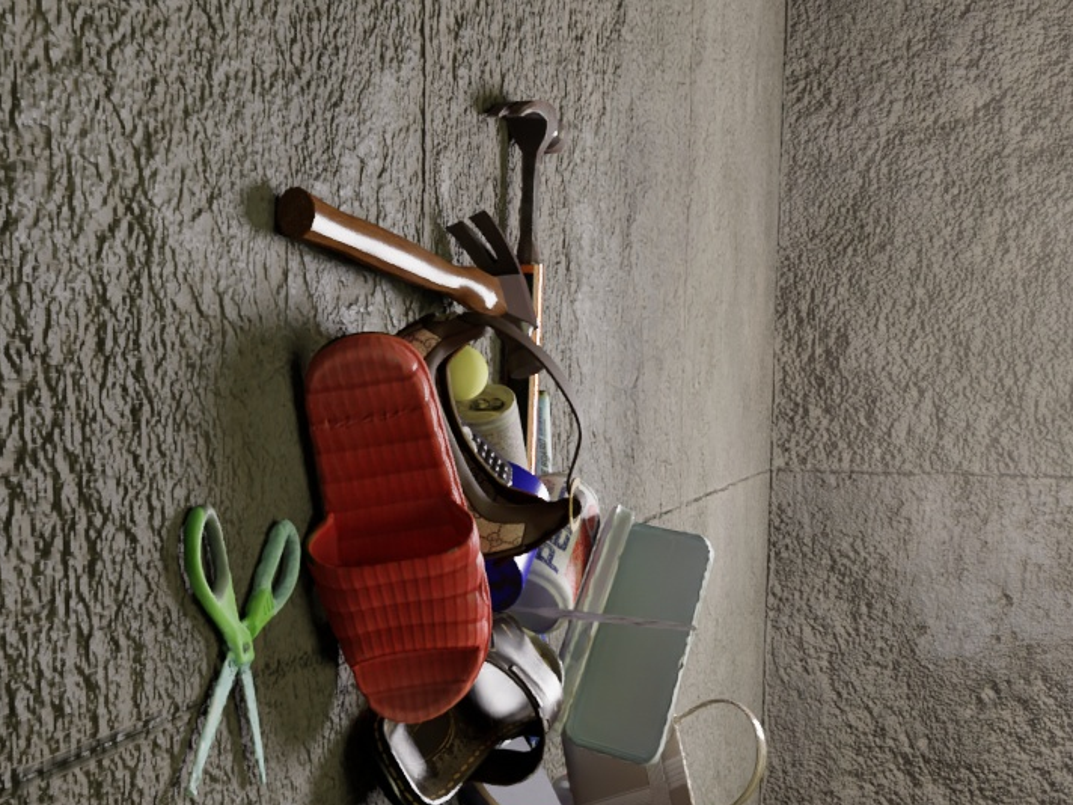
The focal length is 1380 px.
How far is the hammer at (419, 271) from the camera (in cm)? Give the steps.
Edge pixels: (277, 197), (535, 307)
True size across the line of sight ≈ 18.4 cm
Apparent size = √((535 - 277)² + (307 - 197)²) = 280 px
Distance = focal length × true size / apparent size = 1380 × 18.4 / 280 = 90.7 cm
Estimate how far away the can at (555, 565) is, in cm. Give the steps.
Edge pixels: (592, 489), (530, 630)
True size across the line of sight ≈ 12.8 cm
Apparent size = √((592 - 530)² + (630 - 489)²) = 154 px
Distance = focal length × true size / apparent size = 1380 × 12.8 / 154 = 114.7 cm
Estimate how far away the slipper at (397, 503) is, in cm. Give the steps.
Edge pixels: (332, 339), (441, 715)
True size across the line of sight ≈ 23.0 cm
Apparent size = √((441 - 332)² + (715 - 339)²) = 391 px
Distance = focal length × true size / apparent size = 1380 × 23.0 / 391 = 81.2 cm
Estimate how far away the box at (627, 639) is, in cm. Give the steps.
Edge pixels: (657, 526), (601, 753)
True size across the line of sight ≈ 19.8 cm
Apparent size = √((657 - 601)² + (753 - 526)²) = 234 px
Distance = focal length × true size / apparent size = 1380 × 19.8 / 234 = 116.8 cm
